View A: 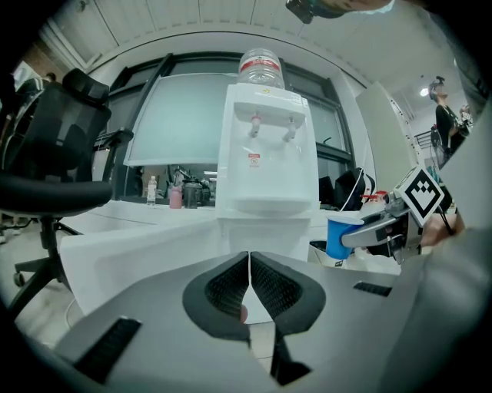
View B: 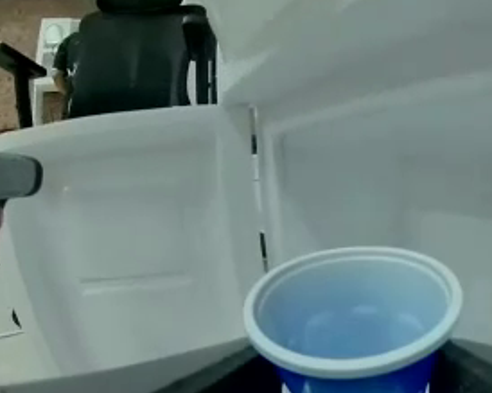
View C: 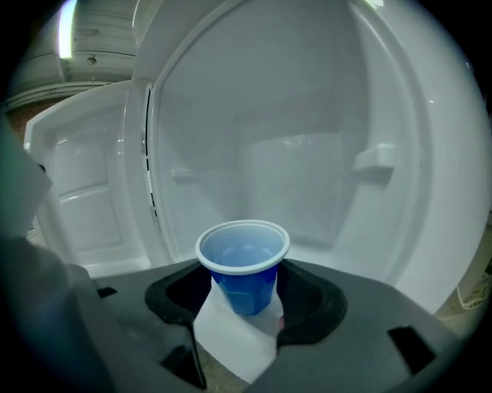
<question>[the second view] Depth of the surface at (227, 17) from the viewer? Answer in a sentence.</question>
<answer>It's 174mm away.</answer>
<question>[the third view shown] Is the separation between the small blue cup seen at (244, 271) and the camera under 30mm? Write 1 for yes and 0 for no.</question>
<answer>0</answer>
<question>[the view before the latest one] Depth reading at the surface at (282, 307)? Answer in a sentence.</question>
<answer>It's about 93mm away.</answer>
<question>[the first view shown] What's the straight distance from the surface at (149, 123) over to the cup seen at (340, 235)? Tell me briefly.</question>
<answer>1553mm or so.</answer>
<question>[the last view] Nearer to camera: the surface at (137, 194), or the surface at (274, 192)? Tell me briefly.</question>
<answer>The surface at (137, 194), it seems.</answer>
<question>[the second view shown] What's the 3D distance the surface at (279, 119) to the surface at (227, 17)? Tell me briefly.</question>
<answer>Around 92mm.</answer>
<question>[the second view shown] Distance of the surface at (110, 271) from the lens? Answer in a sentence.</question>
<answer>It's roughly 309mm from the lens.</answer>
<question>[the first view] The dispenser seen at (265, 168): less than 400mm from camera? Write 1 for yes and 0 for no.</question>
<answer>1</answer>
